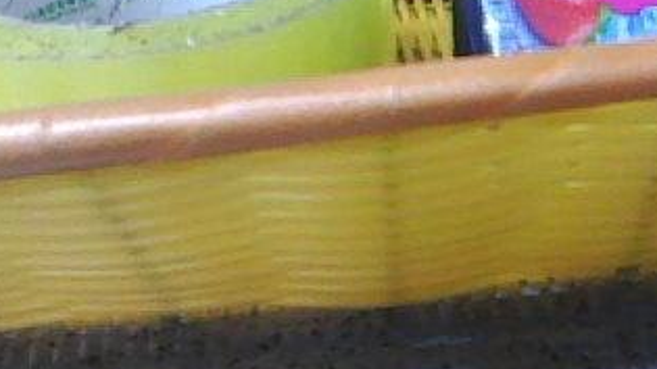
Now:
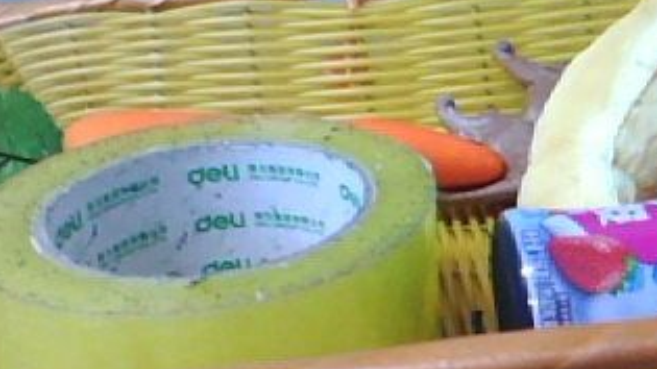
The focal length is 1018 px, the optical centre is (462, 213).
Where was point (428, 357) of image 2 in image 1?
[373, 84]
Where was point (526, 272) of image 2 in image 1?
[489, 26]
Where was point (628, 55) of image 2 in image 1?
out of view
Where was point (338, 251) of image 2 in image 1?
out of view
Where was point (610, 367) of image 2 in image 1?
[575, 96]
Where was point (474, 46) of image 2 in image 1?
out of view
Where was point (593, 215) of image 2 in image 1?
out of view
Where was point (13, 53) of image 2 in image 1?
out of view
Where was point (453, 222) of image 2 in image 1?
out of view
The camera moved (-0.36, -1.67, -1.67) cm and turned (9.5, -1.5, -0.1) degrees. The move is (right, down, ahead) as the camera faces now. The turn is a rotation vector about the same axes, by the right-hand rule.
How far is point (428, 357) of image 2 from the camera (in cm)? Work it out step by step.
Same point in image 1: (373, 84)
Lens distortion: small
With the camera's turn undone = (373, 84) rotated by (-9.5, 1.5, 0.1) degrees = (400, 253)
Shift in y = 253 - 357 = -104 px
Pixels from centre = 253 - 213 = 40 px
Depth = (focal length · move down - pixels from centre · move ahead) / shift = (1018 · (-1.67) - 40 · (-1.67)) / (-104) = (-1700.06 - (-66.8)) / (-104) = -1633.26 / (-104) = 15.7 cm
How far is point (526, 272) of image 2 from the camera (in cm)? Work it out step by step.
Same point in image 1: (489, 26)
Lens distortion: small
With the camera's turn undone = (489, 26) rotated by (-9.5, 1.5, 0.1) degrees = (515, 197)
Shift in y = 197 - 272 = -75 px
Pixels from centre = 197 - 213 = -16 px
Depth = (focal length · move down - pixels from centre · move ahead) / shift = (1018 · (-1.67) - (-16) · (-1.67)) / (-75) = (-1700.06 - 26.72) / (-75) = -1726.78 / (-75) = 23.0 cm
